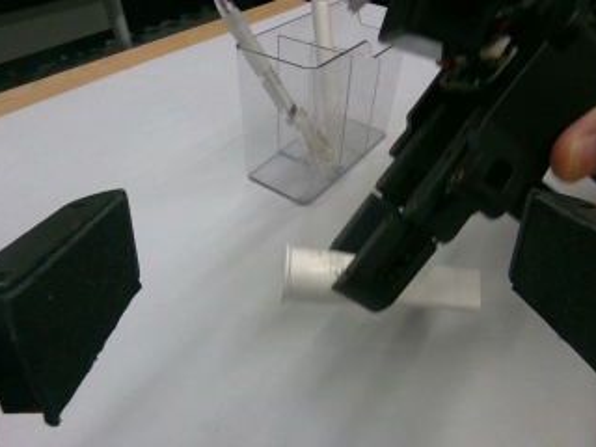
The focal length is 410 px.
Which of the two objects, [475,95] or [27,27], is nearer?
[475,95]

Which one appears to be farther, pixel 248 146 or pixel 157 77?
pixel 157 77

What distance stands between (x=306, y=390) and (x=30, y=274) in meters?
0.158

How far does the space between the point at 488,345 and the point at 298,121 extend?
0.166 metres

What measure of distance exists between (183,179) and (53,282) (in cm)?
25.6

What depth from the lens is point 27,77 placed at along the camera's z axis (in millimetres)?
1756

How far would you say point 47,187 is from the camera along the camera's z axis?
1.001ft

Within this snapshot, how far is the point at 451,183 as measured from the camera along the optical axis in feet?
0.436

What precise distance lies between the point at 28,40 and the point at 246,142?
1.650m

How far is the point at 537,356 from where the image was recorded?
8.28 inches

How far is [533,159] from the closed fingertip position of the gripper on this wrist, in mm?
73

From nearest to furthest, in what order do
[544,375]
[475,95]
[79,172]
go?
[475,95] → [544,375] → [79,172]

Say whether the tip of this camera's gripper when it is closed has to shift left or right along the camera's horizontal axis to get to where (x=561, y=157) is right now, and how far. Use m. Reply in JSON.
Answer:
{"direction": "right", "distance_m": 0.076}

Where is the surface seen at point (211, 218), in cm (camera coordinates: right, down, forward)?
(-6.1, -0.3, 28.2)

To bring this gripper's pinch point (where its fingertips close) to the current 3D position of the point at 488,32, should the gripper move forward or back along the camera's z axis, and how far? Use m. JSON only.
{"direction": "forward", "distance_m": 0.031}

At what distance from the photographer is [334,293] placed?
18.1 cm

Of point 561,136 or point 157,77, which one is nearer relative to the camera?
point 561,136

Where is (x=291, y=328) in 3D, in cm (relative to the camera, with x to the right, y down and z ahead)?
(-0.4, 5.7, 22.0)

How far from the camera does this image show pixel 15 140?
35.1 cm

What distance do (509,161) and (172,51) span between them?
517 millimetres

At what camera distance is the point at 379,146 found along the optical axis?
35.2cm

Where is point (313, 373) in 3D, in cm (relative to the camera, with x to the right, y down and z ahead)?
(0.8, 7.5, 20.2)

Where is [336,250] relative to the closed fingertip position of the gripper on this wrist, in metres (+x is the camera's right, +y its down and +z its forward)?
(0.009, 0.011, 0.082)

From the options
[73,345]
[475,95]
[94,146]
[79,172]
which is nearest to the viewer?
[73,345]

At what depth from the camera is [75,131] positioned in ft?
1.189

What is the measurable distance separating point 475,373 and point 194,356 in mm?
143

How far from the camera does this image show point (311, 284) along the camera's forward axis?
180mm
